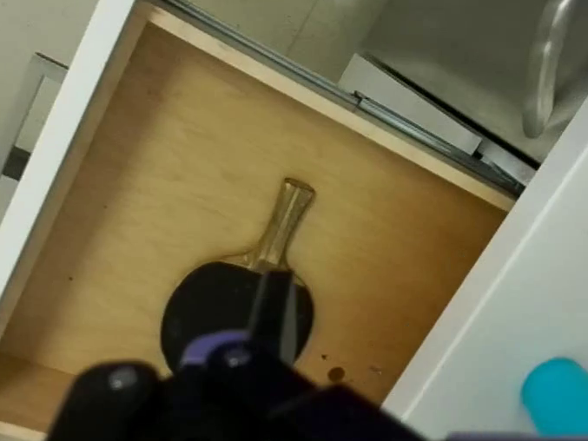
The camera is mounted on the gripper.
deeper object, the surface at (560, 18) vs the drawer at (209, 162): the drawer at (209, 162)
deeper object, the surface at (384, 48) vs the surface at (102, 321): the surface at (384, 48)
deeper object, the surface at (219, 182) vs the surface at (268, 417): the surface at (219, 182)
sensor-to-surface at (461, 211) distance: 66.5 cm
the surface at (414, 177) camera depth: 64.2 cm
3D dist the surface at (219, 182) to the drawer at (209, 162): 2.2 cm
